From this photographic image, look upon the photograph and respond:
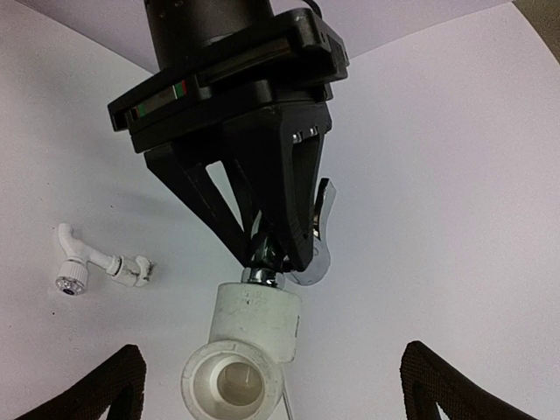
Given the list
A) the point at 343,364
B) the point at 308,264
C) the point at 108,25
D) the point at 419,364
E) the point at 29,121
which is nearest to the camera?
the point at 419,364

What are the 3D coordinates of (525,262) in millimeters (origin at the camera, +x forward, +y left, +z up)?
(469, -523, -109)

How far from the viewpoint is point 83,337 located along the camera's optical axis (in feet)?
1.004

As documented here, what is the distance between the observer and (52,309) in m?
0.284

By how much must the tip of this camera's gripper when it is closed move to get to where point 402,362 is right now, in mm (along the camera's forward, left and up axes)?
(0, -45, -4)

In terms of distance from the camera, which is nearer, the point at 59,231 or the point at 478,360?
the point at 59,231

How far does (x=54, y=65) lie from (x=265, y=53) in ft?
1.624

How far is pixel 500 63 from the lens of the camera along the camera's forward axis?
532 mm

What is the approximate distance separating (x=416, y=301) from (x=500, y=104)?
49.2 centimetres

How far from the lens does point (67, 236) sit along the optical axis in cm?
31.8

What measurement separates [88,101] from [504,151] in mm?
828

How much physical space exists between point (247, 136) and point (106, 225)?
0.386 metres

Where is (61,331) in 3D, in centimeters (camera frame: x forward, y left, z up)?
(28.4, 25.7, -14.6)

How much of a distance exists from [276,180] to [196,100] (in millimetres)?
41

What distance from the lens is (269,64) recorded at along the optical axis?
0.295ft

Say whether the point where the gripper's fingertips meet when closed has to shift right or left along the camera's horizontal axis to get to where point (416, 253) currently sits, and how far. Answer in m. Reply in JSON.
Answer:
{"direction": "right", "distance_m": 0.303}

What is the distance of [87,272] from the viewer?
346 mm

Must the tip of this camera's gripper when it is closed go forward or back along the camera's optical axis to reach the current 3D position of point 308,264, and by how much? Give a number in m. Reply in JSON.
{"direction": "forward", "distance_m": 0.050}

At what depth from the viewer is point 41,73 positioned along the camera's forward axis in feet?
1.123

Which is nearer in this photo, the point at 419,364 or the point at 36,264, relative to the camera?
the point at 419,364

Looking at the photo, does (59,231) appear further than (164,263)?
No

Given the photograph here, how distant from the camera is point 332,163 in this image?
71.8cm

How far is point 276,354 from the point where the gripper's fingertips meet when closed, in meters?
0.015

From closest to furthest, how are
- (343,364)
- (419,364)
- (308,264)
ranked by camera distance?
(419,364) < (308,264) < (343,364)

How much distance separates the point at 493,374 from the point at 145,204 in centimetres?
77.5

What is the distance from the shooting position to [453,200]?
0.569 meters

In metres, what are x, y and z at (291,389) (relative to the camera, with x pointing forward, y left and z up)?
(0.668, -0.046, -0.451)
